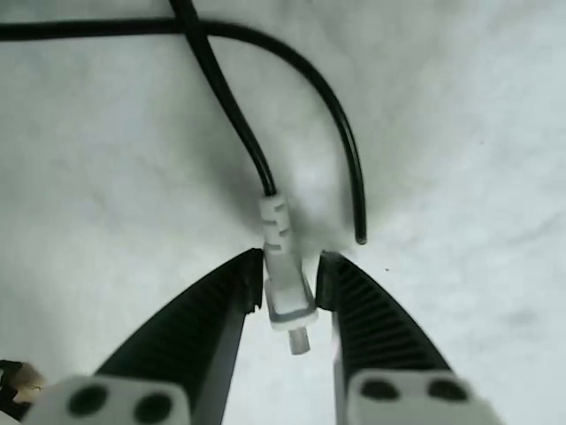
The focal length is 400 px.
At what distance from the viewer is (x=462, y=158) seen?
0.362ft

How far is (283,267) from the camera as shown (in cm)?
12.0

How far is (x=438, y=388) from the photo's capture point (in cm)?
7.5

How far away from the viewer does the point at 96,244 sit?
134 mm

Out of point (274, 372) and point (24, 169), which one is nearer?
point (24, 169)

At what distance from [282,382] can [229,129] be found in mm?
105

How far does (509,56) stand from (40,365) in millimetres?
200

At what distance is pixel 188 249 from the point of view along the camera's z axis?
0.13m

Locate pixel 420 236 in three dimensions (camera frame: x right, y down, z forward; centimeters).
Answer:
(4.0, 0.7, 12.3)

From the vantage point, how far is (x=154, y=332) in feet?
0.30

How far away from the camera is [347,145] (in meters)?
0.11

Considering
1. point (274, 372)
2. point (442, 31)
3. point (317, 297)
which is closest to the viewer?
point (442, 31)

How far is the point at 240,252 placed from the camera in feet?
0.43

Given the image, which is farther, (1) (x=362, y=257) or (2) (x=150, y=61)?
(1) (x=362, y=257)

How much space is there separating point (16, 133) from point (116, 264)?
50 mm

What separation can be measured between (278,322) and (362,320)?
31 millimetres

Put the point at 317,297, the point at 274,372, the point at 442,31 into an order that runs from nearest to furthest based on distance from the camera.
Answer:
1. the point at 442,31
2. the point at 317,297
3. the point at 274,372

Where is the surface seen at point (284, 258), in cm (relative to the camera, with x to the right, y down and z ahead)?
(-0.2, 1.4, 12.0)

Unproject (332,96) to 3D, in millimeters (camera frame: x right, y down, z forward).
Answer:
(11, -30, 103)

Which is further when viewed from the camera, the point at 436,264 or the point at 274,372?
the point at 274,372

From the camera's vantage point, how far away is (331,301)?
0.12 meters

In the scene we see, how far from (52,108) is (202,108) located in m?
0.04

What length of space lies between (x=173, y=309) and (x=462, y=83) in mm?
92
